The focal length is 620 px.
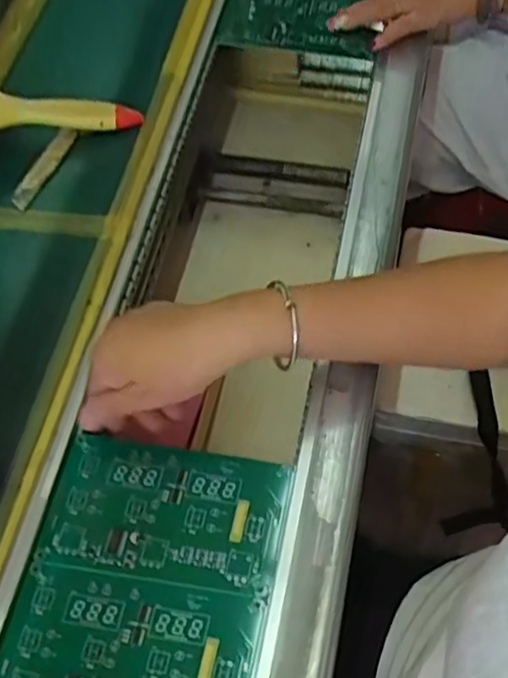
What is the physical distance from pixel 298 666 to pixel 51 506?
0.218 metres

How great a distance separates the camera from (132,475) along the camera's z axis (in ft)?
1.550

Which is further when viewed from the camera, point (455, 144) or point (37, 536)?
point (455, 144)

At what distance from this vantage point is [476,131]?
0.996 meters

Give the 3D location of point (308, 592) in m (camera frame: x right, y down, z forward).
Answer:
(0.036, 0.171, 0.391)

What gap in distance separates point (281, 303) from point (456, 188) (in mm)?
704

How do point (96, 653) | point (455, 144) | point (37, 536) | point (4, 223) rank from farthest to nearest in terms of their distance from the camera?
1. point (455, 144)
2. point (4, 223)
3. point (37, 536)
4. point (96, 653)

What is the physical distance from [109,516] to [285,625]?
0.156 meters

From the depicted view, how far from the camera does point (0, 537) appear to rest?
0.447m

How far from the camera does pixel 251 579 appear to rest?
1.349 ft

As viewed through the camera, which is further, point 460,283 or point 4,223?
point 4,223

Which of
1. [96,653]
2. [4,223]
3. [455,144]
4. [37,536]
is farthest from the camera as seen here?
[455,144]

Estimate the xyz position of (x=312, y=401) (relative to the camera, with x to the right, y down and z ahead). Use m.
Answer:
(0.047, 0.053, 0.489)

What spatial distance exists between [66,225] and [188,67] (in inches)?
9.45

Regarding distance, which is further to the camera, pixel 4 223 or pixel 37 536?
pixel 4 223

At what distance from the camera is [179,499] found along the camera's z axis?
1.500ft

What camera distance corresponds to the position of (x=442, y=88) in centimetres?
101.0

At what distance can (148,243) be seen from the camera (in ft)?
2.061

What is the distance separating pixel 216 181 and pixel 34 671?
585 millimetres

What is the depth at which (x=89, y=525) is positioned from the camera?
0.453 meters

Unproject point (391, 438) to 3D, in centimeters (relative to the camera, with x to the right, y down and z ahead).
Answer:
(17.3, 12.8, 75.4)

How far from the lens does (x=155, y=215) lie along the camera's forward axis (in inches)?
25.40

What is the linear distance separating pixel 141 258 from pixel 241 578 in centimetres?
32.2
